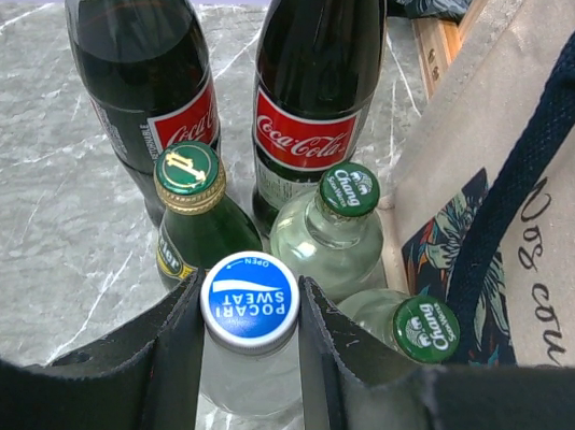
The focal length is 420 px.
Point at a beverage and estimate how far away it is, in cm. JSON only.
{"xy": [320, 53], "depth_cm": 17.4}
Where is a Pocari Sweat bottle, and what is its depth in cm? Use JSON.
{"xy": [250, 295], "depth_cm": 12.5}
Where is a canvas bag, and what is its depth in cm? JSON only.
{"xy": [543, 309], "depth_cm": 14.7}
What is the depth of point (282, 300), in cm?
12.5
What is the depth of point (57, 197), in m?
0.360
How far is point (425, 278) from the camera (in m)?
0.266
